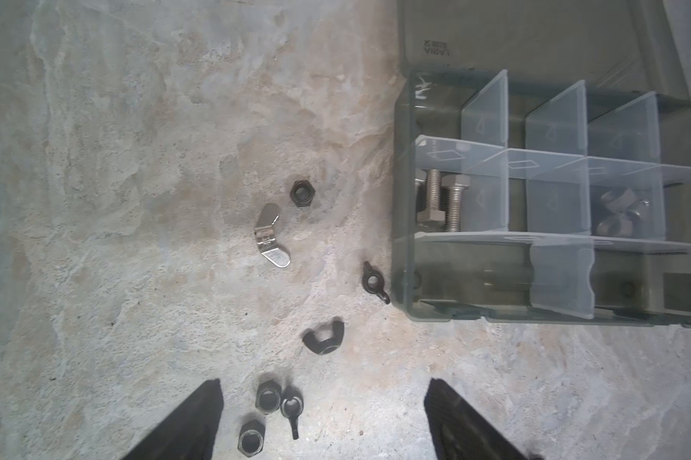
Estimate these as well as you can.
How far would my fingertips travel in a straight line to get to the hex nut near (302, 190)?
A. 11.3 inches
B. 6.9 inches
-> B
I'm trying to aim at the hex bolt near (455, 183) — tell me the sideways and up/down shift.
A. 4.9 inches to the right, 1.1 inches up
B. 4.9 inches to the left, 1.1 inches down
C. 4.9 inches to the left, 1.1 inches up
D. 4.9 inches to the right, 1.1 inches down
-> A
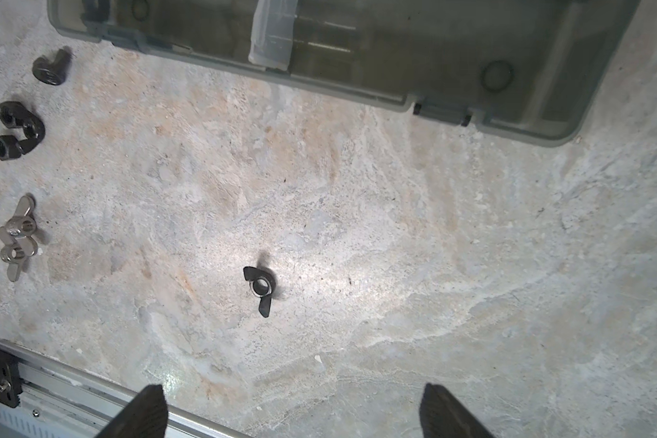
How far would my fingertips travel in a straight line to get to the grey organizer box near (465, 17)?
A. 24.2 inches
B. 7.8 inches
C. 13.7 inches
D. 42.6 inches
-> B
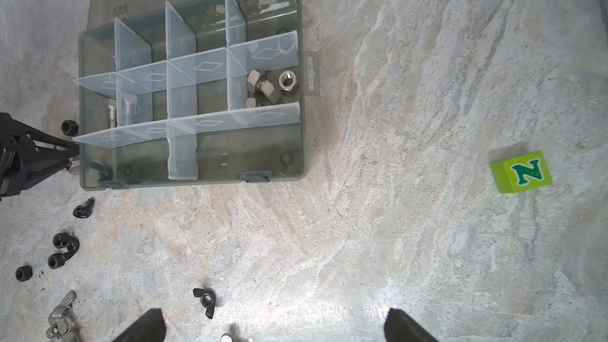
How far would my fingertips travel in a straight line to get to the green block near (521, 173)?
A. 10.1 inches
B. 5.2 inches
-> A
